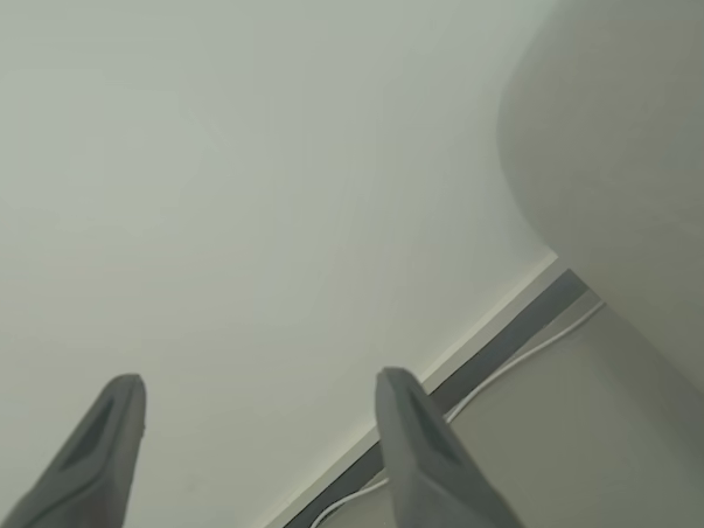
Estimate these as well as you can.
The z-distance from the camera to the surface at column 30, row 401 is 633 mm.
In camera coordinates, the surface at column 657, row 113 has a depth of 295 mm.
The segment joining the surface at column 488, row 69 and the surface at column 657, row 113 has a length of 311 mm.
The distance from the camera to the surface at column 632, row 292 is 327 mm.
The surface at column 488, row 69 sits 584 mm from the camera.
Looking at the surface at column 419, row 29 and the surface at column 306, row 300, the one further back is the surface at column 306, row 300.
